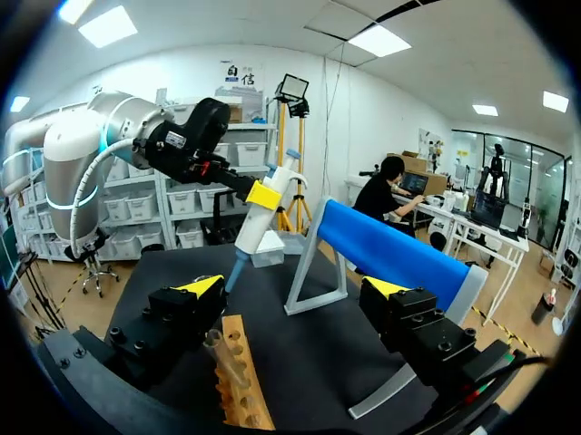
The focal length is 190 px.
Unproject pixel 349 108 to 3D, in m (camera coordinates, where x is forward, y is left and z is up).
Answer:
(2.522, -0.845, 1.573)

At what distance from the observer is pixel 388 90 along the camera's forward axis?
2662 millimetres

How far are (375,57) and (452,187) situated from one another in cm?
270.0

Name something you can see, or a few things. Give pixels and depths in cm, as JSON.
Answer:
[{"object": "wooden rack", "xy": [240, 372], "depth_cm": 18.2}, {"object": "stand", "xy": [391, 249], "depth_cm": 20.0}, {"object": "pipette", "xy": [257, 223], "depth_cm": 23.8}]

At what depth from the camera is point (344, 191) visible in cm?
288.3

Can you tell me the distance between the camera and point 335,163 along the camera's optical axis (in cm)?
269.1

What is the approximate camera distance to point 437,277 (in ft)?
0.459

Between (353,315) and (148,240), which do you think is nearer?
(353,315)

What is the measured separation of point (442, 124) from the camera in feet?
11.539

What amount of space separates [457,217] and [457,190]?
2.386 meters

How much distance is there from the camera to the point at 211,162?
20.2 centimetres

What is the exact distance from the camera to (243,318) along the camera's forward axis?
0.377 meters

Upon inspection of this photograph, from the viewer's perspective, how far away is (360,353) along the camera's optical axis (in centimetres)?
28.1

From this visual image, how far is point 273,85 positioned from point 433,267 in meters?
2.557

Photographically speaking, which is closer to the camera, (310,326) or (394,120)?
(310,326)

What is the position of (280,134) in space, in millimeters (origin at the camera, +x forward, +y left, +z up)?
(1644, 121, 703)

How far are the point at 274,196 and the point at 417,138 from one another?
14.080ft

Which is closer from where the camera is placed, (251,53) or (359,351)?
(359,351)
